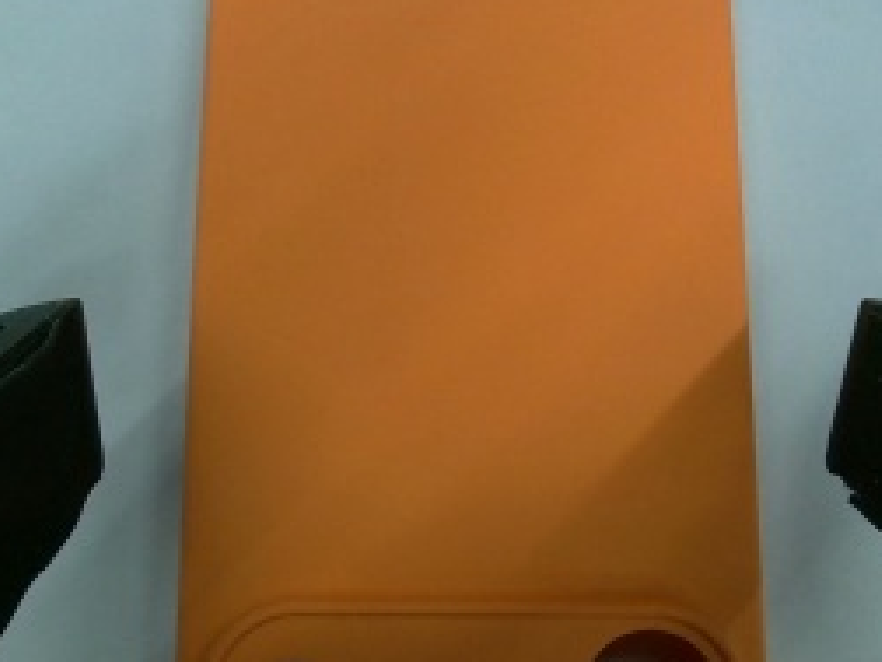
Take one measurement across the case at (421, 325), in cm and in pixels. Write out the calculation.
True size ≈ 7.5 cm
Edge pixels: (194, 325), (747, 325)
Size in the image = 747 - 194 = 553 px
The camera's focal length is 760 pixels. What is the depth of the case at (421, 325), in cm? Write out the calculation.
Distance = focal length · true size / size in the image = 760 · 7.5 / 553 = 10.3 cm
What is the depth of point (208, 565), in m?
0.10
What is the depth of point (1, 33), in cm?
12.0
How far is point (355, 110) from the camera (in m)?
0.10
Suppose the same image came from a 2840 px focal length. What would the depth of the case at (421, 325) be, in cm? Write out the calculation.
Distance = focal length · true size / size in the image = 2840 · 7.5 / 553 = 38.5 cm
